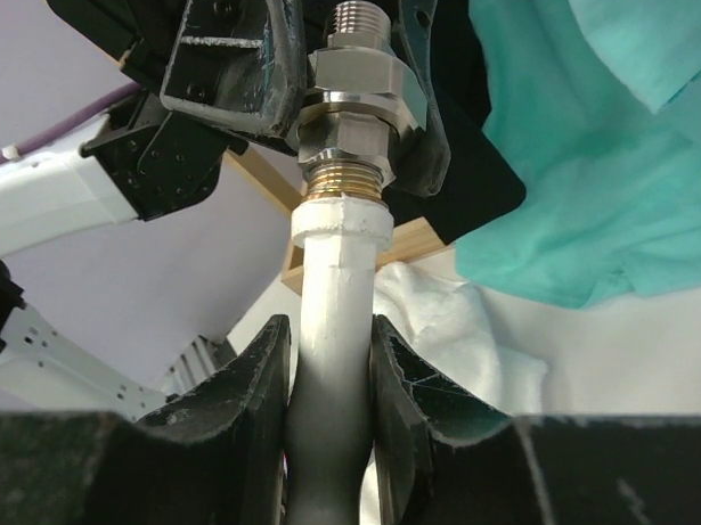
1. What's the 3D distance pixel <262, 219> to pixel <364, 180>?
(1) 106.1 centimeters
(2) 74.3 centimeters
(2) 74.3 centimeters
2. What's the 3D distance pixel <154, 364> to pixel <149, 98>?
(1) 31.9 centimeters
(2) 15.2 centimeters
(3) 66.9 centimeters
(3) 66.9 centimeters
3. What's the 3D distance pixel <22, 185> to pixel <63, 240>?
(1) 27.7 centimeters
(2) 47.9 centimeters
(2) 47.9 centimeters
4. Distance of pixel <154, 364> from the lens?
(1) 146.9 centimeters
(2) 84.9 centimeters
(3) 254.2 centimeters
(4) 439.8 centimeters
(2) 84.9 centimeters
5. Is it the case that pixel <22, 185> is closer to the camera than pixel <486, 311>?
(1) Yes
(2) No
(1) Yes
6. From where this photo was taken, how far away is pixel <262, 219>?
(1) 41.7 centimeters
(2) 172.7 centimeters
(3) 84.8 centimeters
(3) 84.8 centimeters
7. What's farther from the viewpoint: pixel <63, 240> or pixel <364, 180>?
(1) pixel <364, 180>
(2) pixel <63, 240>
(2) pixel <63, 240>
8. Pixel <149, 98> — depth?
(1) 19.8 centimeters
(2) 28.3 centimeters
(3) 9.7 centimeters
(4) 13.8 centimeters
(2) 28.3 centimeters
